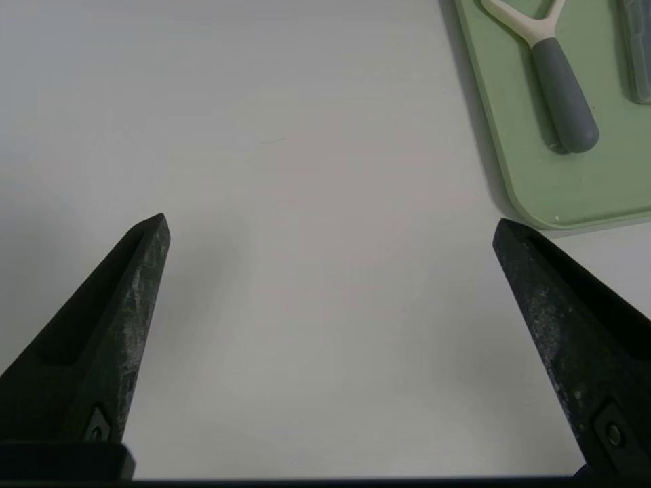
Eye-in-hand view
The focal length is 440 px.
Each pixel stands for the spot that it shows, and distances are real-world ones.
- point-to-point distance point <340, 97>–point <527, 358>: 213 millimeters
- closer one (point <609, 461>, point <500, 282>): Point <609, 461>
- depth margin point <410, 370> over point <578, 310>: 187 millimeters
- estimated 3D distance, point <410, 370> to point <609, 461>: 200 millimeters
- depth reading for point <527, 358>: 286 millimeters
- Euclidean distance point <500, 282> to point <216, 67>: 242 millimeters
